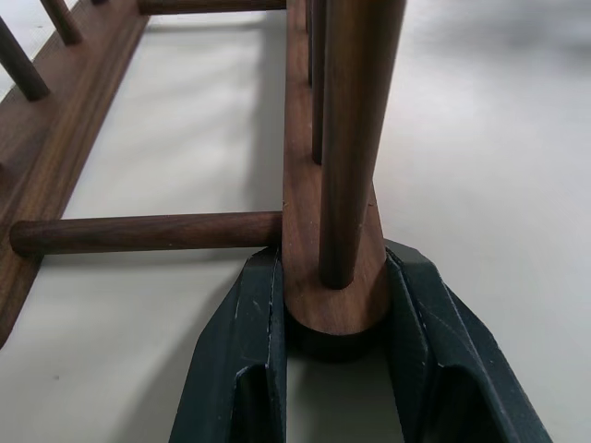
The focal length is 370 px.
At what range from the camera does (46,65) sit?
144mm

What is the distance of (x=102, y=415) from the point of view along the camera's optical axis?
8.2 cm

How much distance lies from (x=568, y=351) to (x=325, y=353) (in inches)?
2.42

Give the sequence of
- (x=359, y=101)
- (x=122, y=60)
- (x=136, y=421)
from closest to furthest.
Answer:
(x=359, y=101) < (x=136, y=421) < (x=122, y=60)

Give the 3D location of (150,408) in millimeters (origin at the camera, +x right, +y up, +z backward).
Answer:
(-33, -43, -83)

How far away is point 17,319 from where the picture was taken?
0.325 feet

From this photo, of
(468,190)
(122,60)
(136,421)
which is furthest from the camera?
(122,60)

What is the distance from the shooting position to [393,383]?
78mm

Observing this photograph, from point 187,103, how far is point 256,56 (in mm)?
45

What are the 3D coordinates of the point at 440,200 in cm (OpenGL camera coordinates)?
(4.7, 0.7, -11.9)

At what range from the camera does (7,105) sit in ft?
0.423

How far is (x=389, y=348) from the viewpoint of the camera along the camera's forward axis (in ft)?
0.263

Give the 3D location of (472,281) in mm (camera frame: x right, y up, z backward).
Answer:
(50, -17, -102)

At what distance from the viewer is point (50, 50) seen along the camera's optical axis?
0.491ft

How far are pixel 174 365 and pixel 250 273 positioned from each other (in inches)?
1.33

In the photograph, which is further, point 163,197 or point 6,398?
point 163,197

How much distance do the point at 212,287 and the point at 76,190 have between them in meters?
0.069

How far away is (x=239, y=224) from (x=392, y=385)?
0.176ft

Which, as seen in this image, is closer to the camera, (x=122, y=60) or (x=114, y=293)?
(x=114, y=293)

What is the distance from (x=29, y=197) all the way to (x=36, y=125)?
0.032m

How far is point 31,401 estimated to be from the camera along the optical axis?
3.34 inches

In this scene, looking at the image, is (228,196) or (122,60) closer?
(228,196)

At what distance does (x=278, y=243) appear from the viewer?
9.6cm
